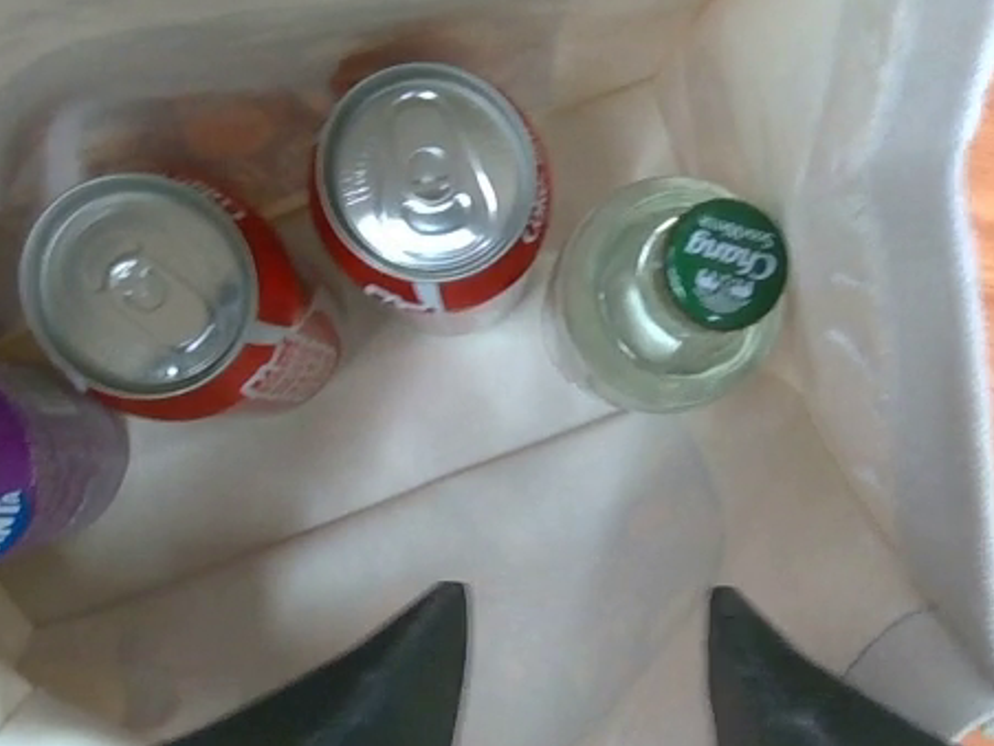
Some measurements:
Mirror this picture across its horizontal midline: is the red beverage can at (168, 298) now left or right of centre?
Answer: left
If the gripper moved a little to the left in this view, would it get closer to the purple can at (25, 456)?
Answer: yes
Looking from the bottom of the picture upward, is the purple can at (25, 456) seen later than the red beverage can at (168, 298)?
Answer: no
